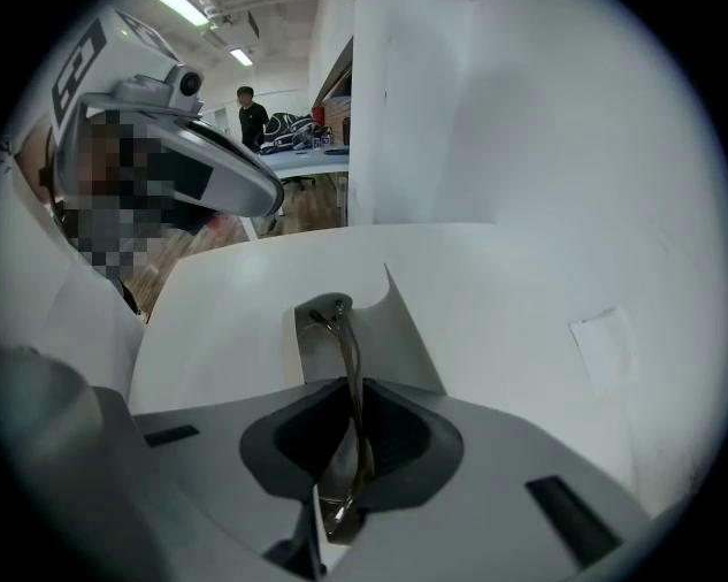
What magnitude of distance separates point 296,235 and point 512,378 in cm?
30.6

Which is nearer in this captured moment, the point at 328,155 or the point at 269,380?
the point at 269,380

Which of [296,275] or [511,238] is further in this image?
[511,238]

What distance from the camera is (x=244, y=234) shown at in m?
1.608

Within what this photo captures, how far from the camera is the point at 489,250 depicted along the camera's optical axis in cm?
24.6

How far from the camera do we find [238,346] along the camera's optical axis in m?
0.130

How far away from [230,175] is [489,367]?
0.233 m

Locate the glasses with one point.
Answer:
[349,366]

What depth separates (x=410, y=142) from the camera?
1.142ft

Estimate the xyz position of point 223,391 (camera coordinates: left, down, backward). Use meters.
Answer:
(0.112, 0.081, -0.104)

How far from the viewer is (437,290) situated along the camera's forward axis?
18.6cm

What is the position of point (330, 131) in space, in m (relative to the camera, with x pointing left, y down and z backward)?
(0.268, -1.314, -1.122)

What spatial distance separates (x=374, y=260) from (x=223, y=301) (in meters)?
0.179

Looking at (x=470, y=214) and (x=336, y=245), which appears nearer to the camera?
(x=336, y=245)

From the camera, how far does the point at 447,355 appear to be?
0.462ft

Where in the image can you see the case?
(400, 349)

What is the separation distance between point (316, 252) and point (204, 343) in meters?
0.160

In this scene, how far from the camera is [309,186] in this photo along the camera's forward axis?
7.677ft

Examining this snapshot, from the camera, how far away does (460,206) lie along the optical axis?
1.304ft
